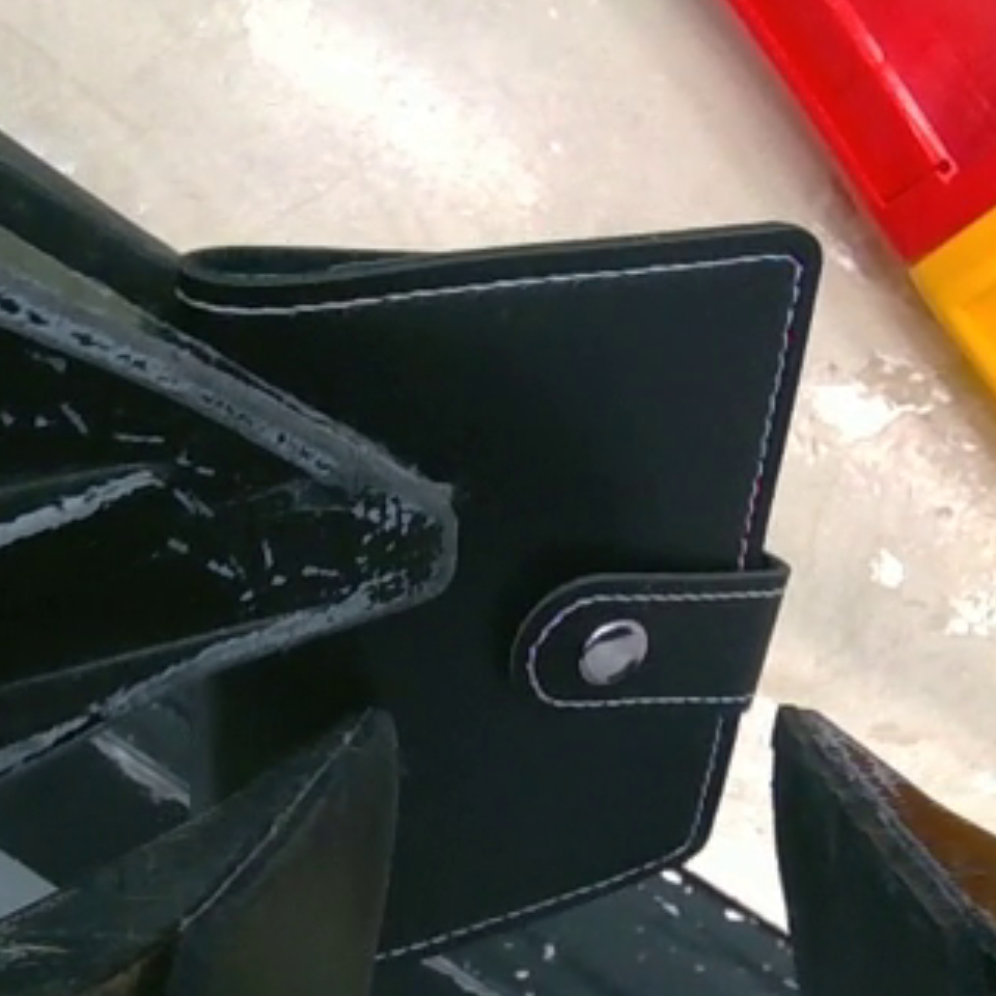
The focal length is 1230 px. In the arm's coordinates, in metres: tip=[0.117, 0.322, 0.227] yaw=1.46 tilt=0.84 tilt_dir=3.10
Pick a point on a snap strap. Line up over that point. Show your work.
Snap strap: at (642, 642)
Going straight down, the gripper lands at: (585, 722)
Offset right in the picture ≈ 0.008 m
Offset up in the picture ≈ 0.011 m
Picture right, in the arm's axes = (cos(yaw), sin(yaw)) = (cos(1.46), sin(1.46)) = (0.111, 0.994)
Picture up, in the arm's axes = (-sin(yaw), cos(yaw)) = (-0.994, 0.111)
Move = offset right · picture right + offset up · picture up = 0.008 · (0.111, 0.994) + 0.011 · (-0.994, 0.111) = (-0.010, 0.009) m
Target = tip + move = (0.117, 0.322) + (-0.010, 0.009) = (0.107, 0.331) m
Distance to move = √((-0.010)² + 0.009²) = 0.013 m
Lined up to begin with (within 0.02 m)? 0.013 < 0.02, so yes
